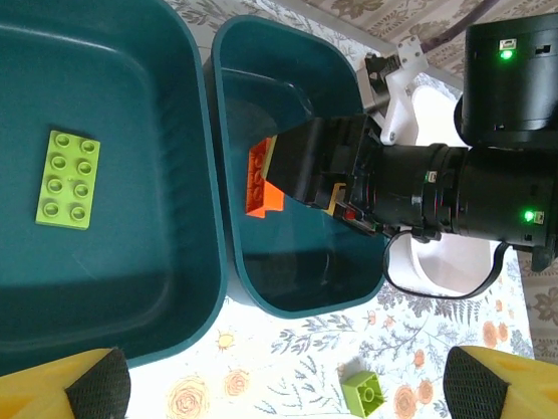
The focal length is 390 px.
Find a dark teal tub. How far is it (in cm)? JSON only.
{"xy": [276, 76], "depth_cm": 39.6}
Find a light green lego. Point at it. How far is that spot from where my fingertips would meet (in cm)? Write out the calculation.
Where the fingertips would meet: pixel (285, 365), depth ≈ 9.4 cm
Light green lego: pixel (66, 196), depth ≈ 25.9 cm
Ahead = object depth − fingertip depth = 25.9 − 9.4 = 16.5 cm
Right of the fingertips ≈ -14.3 cm
Down from the fingertips ≈ -5.2 cm
Total distance = √(ahead² + right² + down²) = √(16.5² + (-14.3)² + (-5.2)²) = 22.4 cm
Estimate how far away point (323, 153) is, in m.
0.269
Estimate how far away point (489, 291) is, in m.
0.588
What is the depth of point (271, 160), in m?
0.283
